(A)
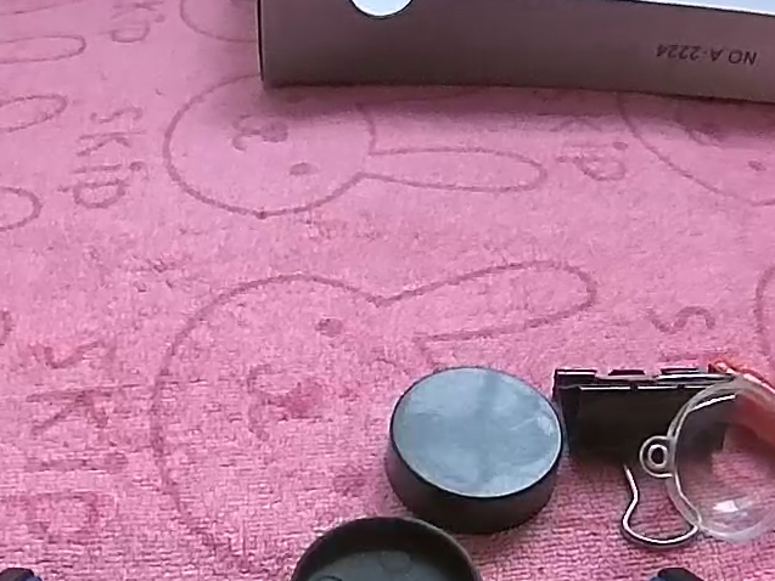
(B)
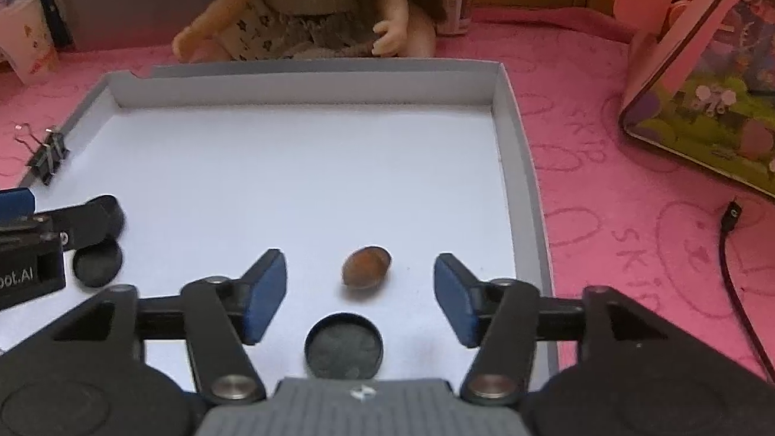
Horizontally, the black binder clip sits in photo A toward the right.
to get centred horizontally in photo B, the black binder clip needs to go right.
